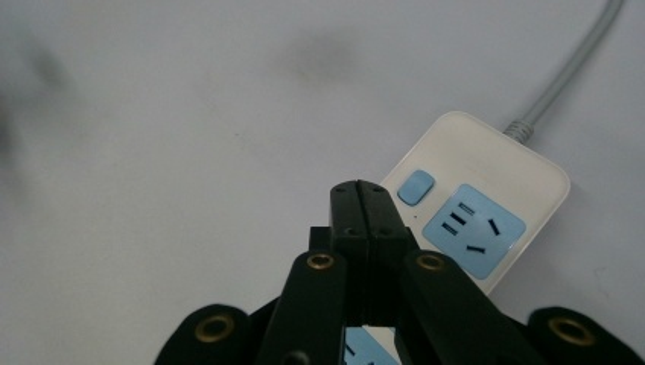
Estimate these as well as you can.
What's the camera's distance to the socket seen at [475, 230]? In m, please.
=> 0.151 m.
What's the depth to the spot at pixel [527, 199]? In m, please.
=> 0.150 m.
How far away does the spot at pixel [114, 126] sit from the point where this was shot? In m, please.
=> 0.271 m.
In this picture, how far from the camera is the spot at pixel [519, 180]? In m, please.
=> 0.154 m.
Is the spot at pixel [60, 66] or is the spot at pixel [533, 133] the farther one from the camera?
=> The spot at pixel [60, 66].
